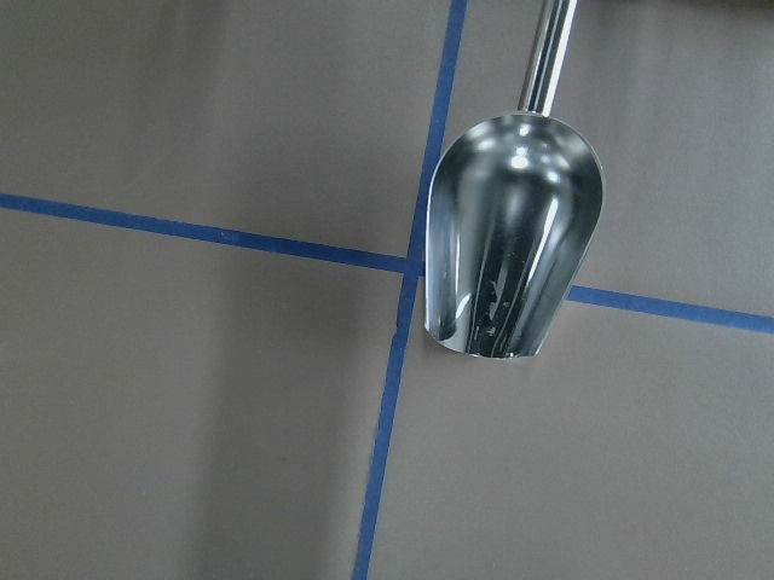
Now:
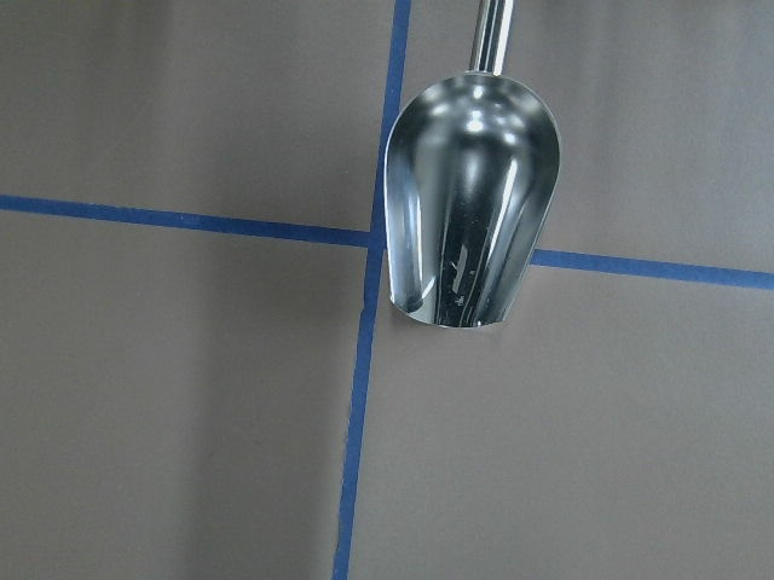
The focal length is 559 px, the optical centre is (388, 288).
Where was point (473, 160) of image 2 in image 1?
[515, 195]
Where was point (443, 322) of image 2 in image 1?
[474, 351]
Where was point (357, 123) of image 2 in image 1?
[400, 151]
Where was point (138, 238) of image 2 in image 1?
[178, 250]
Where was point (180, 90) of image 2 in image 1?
[228, 107]
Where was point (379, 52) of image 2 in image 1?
[426, 82]
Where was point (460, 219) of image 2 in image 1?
[498, 252]
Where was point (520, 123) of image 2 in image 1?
[565, 163]
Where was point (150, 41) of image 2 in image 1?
[202, 58]
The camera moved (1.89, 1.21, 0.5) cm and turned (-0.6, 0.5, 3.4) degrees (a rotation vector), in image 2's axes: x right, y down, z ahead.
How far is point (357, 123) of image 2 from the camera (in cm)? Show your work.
In image 1: (400, 151)
Lens distortion: small
With the camera's turn undone = (400, 151) rotated by (0.6, -0.5, -3.4) degrees = (387, 144)
Disparity in x = 387 − 357 = 30 px
Pixels from centre = 387 − 388 = -1 px
Depth = (focal length × move right − pixels from centre × move ahead) ÷ disparity = (559 × 1.89 − (-1) × 0.5) ÷ 30 = (1056.51 − (-0.5)) ÷ 30 = 1057.01 ÷ 30 = 35.2 cm
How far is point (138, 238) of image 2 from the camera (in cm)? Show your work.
In image 1: (178, 250)
Lens distortion: small
With the camera's turn undone = (178, 250) rotated by (0.6, -0.5, -3.4) degrees = (170, 257)
Disparity in x = 170 − 138 = 32 px
Pixels from centre = 170 − 388 = -218 px
Depth = (focal length × move right − pixels from centre × move ahead) ÷ disparity = (559 × 1.89 − (-218) × 0.5) ÷ 32 = (1056.51 − (-109)) ÷ 32 = 1165.51 ÷ 32 = 36.4 cm
